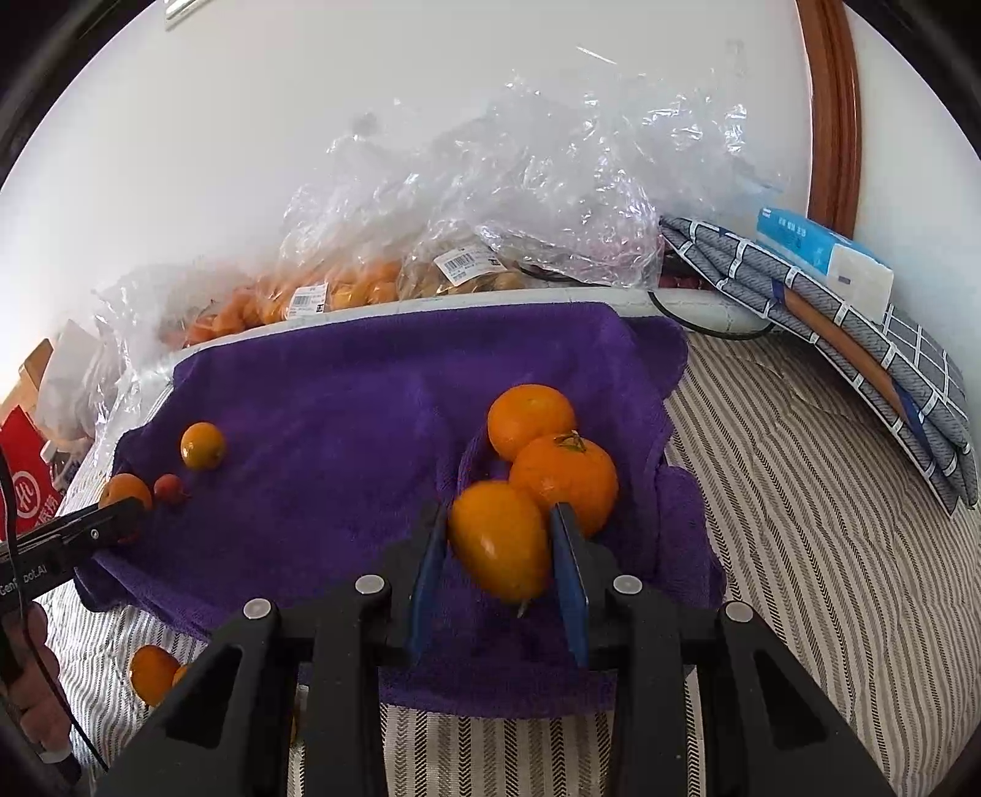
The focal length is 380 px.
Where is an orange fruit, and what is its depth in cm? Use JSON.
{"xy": [526, 413], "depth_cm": 16.6}
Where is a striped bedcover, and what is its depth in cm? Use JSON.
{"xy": [795, 433], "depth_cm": 17.7}
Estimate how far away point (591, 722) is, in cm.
9.7
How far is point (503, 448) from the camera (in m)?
0.169
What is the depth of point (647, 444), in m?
0.144
